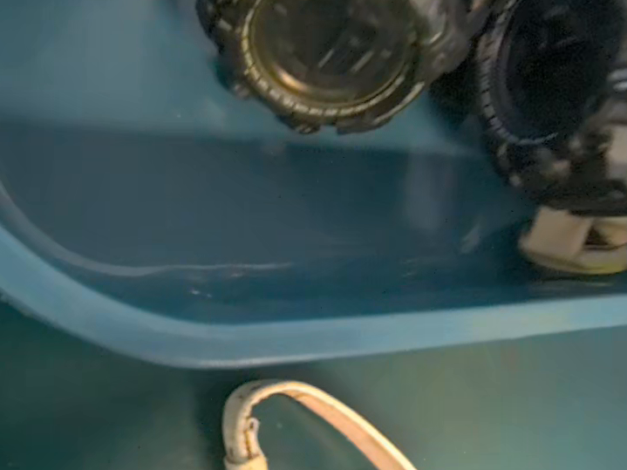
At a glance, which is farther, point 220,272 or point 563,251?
point 563,251

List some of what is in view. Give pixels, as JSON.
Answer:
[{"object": "storage box", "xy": [319, 339]}]

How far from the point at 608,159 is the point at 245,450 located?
0.103 m

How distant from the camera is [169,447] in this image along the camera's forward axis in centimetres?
13.7

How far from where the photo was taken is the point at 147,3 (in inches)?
5.57

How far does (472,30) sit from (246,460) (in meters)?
0.116

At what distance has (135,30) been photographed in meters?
0.139

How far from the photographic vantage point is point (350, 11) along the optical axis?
125mm

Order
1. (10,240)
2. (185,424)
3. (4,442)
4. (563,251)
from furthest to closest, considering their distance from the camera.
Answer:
1. (563,251)
2. (185,424)
3. (4,442)
4. (10,240)

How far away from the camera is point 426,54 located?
13.0 centimetres

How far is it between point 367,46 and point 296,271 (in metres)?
0.056

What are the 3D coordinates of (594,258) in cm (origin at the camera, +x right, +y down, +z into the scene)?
(7.8, 0.7, 17.8)

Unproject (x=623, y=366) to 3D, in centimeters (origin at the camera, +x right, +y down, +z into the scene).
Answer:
(11.3, 4.7, 23.0)

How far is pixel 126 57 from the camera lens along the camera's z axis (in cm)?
13.7

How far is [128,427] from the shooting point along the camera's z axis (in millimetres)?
132

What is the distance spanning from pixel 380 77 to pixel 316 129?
0.028 meters

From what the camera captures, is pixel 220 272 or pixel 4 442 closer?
pixel 4 442

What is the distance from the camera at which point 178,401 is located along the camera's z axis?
139 mm
